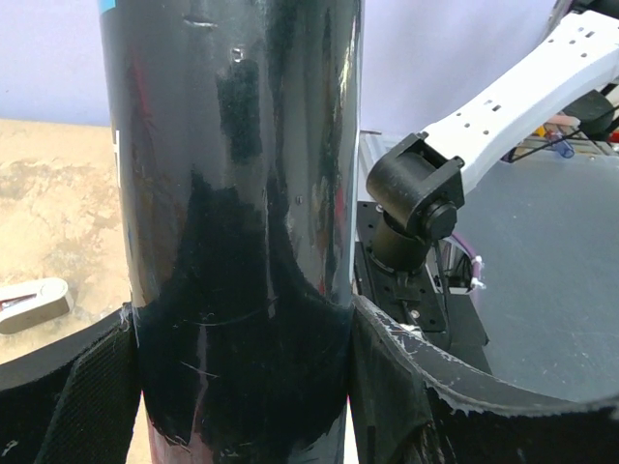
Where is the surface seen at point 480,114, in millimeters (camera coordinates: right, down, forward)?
(156, -108, 394)

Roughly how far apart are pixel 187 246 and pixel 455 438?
0.207 feet

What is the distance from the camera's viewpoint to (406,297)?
0.45 metres

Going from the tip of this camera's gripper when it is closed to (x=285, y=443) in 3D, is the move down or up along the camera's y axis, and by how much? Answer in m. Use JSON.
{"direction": "down", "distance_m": 0.030}

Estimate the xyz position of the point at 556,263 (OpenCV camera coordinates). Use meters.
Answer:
(0.311, 0.040, 0.546)

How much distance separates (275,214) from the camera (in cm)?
9.0

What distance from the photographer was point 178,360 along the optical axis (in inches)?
3.96

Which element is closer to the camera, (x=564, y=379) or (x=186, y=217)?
(x=186, y=217)

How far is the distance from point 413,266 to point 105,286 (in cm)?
32.6

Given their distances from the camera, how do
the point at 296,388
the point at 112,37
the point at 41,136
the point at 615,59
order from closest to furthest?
the point at 112,37 → the point at 296,388 → the point at 615,59 → the point at 41,136

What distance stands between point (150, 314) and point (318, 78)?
6.8 cm

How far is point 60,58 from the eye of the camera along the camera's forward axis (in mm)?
581

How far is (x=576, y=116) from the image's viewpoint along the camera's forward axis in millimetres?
880

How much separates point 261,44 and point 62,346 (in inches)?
3.16

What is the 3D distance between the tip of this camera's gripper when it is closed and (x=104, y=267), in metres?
0.34

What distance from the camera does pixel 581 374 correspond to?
1.400 ft

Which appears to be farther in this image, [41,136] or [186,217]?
[41,136]

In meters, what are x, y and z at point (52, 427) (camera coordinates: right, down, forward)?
(-0.049, 0.038, 0.075)

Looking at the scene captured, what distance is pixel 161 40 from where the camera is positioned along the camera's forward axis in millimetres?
79

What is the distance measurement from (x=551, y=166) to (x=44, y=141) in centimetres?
80.4

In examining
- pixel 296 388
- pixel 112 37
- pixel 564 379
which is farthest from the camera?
pixel 564 379

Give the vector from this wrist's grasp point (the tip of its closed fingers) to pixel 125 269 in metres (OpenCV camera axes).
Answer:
(-0.178, 0.013, 0.282)

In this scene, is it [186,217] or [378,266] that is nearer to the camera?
[186,217]

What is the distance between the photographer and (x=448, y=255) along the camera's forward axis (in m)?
0.51

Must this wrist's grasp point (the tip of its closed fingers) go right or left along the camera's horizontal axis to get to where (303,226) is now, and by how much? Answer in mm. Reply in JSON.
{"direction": "right", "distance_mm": 17}

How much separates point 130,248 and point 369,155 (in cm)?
59.8

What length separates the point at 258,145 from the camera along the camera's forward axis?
0.279ft
